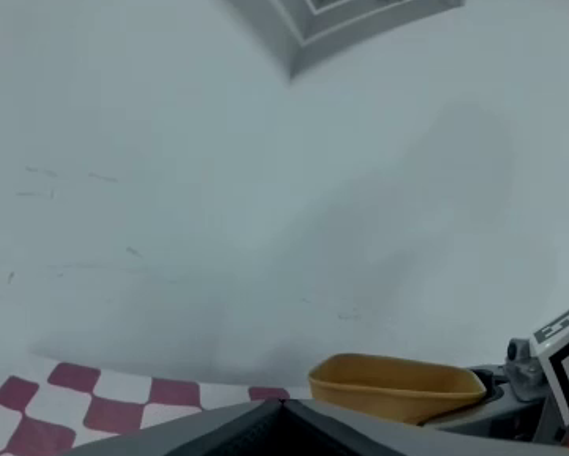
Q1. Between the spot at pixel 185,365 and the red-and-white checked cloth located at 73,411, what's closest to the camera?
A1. red-and-white checked cloth located at 73,411

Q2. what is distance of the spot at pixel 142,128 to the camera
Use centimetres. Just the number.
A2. 42.8

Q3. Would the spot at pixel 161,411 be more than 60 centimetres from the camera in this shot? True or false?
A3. False

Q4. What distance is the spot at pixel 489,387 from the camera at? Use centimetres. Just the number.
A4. 15.7

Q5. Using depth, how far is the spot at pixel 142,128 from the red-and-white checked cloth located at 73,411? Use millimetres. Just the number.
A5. 499

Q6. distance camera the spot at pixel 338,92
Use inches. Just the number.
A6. 28.8

